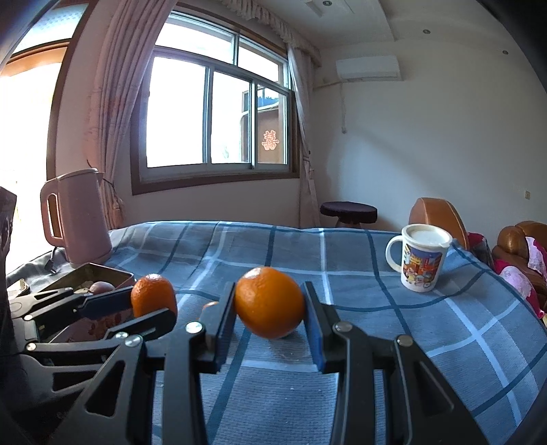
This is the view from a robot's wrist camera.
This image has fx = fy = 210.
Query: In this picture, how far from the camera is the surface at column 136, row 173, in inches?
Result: about 40.9 inches
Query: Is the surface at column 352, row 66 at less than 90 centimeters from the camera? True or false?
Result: false
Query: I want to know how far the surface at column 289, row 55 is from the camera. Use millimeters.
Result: about 1729 millimeters
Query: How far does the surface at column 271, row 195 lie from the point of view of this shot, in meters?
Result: about 2.111 meters
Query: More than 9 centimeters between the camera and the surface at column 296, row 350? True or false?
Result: true
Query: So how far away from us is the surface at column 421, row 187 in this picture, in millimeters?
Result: about 1828 millimeters
